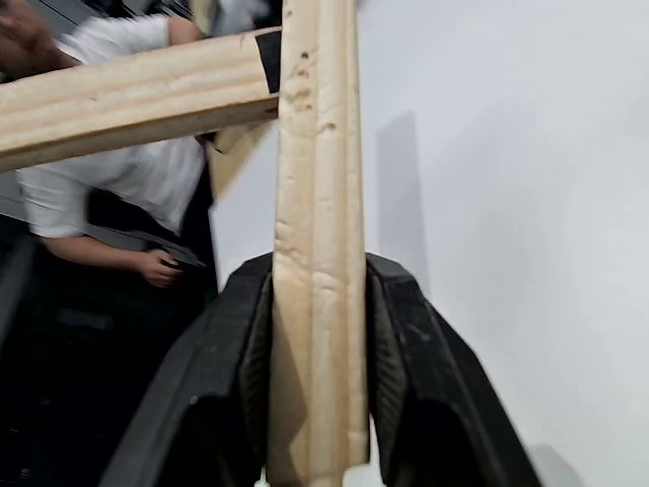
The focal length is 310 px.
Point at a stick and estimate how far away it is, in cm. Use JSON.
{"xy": [318, 395], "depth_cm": 6.7}
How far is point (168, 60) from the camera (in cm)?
11.3
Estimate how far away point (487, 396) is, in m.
0.06
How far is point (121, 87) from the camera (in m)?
0.11
